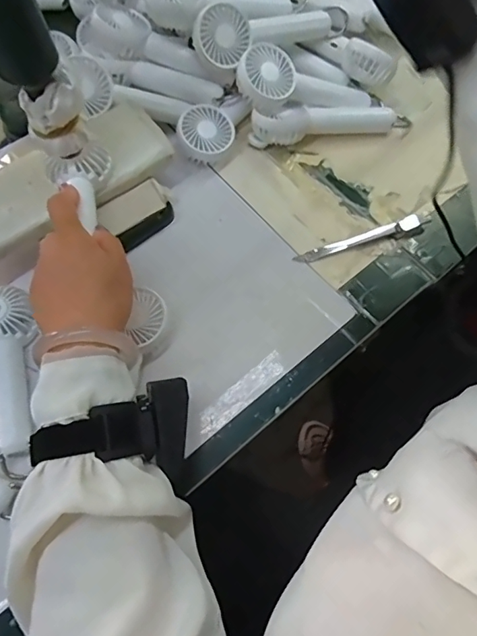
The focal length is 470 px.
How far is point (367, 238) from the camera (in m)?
0.45
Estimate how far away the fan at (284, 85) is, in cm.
48.2
